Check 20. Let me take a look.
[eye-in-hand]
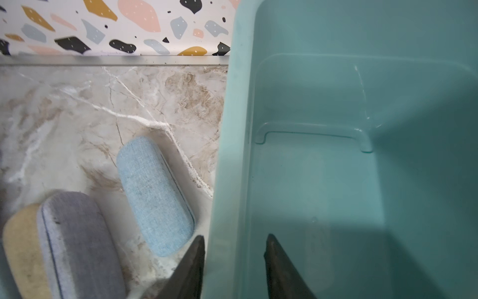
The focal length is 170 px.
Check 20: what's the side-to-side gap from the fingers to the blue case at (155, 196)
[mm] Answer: left by 103
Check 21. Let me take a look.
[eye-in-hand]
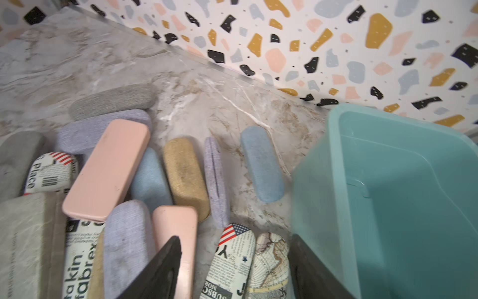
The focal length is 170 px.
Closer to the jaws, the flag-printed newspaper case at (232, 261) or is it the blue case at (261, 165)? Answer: flag-printed newspaper case
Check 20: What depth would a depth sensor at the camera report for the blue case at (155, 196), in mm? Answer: 213
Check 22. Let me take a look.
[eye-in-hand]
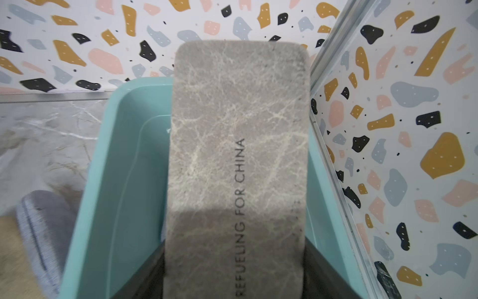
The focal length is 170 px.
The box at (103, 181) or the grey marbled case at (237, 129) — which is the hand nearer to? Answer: grey marbled case
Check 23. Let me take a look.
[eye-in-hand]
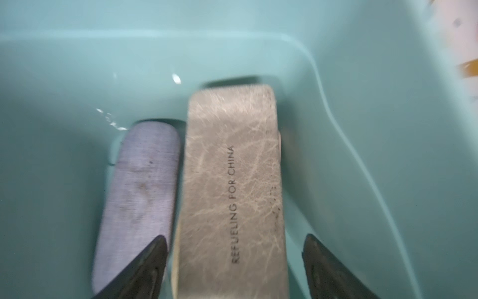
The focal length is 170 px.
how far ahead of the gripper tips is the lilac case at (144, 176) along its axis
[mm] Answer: 69
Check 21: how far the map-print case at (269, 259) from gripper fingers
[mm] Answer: 214
